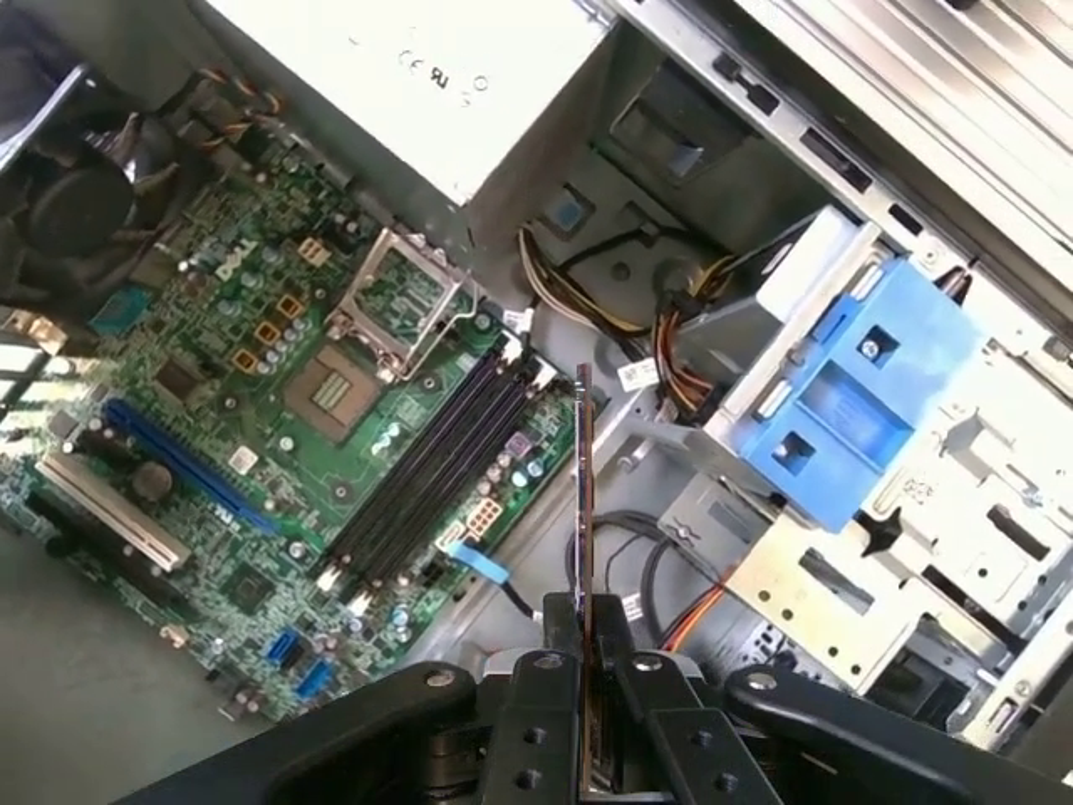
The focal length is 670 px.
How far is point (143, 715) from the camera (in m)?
0.30
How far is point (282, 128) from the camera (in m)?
0.35
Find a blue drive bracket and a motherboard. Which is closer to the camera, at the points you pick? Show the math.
Blue drive bracket: pixel (884, 353), depth ~ 21.3 cm
Motherboard: pixel (299, 411), depth ~ 35.1 cm
Depths: 21.3 < 35.1
Closer: blue drive bracket
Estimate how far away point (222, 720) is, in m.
0.33
